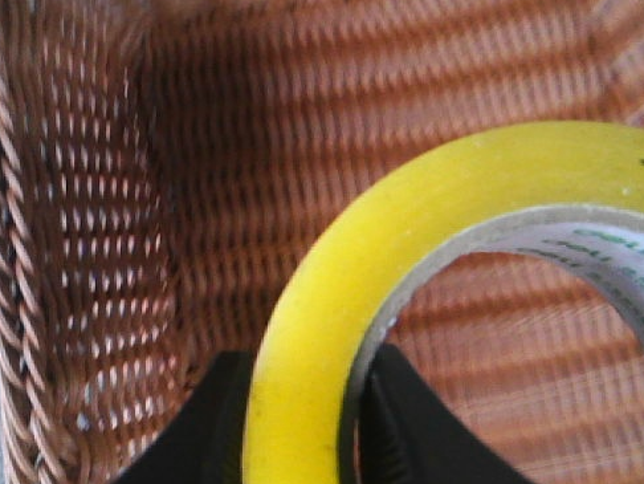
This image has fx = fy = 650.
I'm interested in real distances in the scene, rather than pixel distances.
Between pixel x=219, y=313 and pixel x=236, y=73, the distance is 3.6 inches.
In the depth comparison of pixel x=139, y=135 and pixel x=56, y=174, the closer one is pixel x=56, y=174.
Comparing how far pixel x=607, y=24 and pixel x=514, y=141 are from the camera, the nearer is pixel x=514, y=141.
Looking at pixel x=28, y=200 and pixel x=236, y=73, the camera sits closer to pixel x=28, y=200.
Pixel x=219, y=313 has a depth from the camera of 9.4 inches.
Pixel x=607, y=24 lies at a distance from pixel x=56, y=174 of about 7.8 inches.
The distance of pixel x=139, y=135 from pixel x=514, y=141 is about 7.0 inches.
